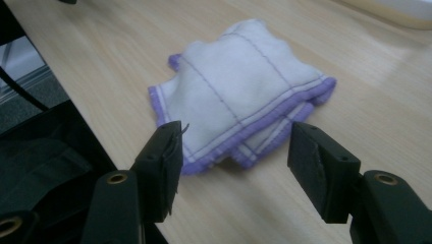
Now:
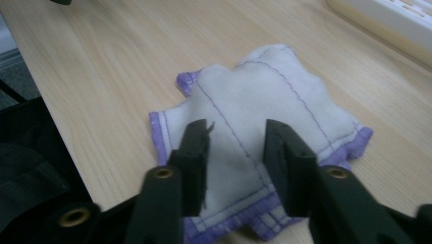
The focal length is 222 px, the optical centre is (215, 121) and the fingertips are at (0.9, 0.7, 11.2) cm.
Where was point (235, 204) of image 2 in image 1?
[216, 139]
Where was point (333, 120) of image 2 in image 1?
[295, 70]
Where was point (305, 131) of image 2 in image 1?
[268, 79]
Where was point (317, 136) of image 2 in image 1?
[278, 82]
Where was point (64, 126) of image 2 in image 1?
[83, 106]
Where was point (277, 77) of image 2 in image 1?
[245, 42]
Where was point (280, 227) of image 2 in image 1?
[256, 157]
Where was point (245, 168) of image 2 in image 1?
[220, 110]
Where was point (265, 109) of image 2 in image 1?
[234, 65]
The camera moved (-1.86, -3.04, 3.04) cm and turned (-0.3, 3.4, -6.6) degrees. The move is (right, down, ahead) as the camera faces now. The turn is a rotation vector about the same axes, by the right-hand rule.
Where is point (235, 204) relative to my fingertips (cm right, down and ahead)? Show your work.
In image 1: (216, 139)
Lens distortion: small
Corrected for the turn = (216, 139) rotated by (0.3, -3.4, 6.6) degrees = (201, 137)
Disparity in y = 137 − 204 = -67 px
Pixels from centre = 137 − 121 = 16 px
Depth = (focal length × move down − pixels from centre × move ahead) ÷ disparity = (222 × (-3.04) − 16 × 3.04) ÷ (-67) = (-674.88 − 48.64) ÷ (-67) = -723.52 ÷ (-67) = 10.8 cm
Right of the camera = (x − centre x) × depth ÷ focal length = (235 − 215) × 10.8 ÷ 222 = 1.0 cm
Down from the camera = (y − centre y) × depth ÷ focal length = (204 − 121) × 10.8 ÷ 222 = 4.0 cm
Offset = (right, down, depth) − fingertips = (1.0, 4.0, 10.8) − (0.9, 0.7, 11.2) = (0.1, 3.3, -0.4) cm
Is that point where the fingertips would close? no
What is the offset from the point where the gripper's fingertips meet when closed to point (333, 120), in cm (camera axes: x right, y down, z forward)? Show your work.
In image 1: (295, 70)
Lens distortion: small
Corrected for the turn = (295, 70) rotated by (0.3, -3.4, 6.6) degrees = (286, 78)
Disparity in x = 286 − 333 = -47 px
Pixels from centre = 286 − 215 = 71 px
Depth = (focal length × move right − pixels from centre × move ahead) ÷ disparity = (222 × (-1.86) − 71 × 3.04) ÷ (-47) = (-412.92 − 215.84) ÷ (-47) = -628.76 ÷ (-47) = 13.4 cm
Right of the camera = (x − centre x) × depth ÷ focal length = (333 − 215) × 13.4 ÷ 222 = 7.1 cm
Down from the camera = (y − centre y) × depth ÷ focal length = (120 − 121) × 13.4 ÷ 222 = -0.1 cm
Offset = (right, down, depth) − fingertips = (7.1, -0.1, 13.4) − (0.9, 0.7, 11.2) = (6.2, -0.8, 2.2) cm
Is that point where the fingertips would close? no
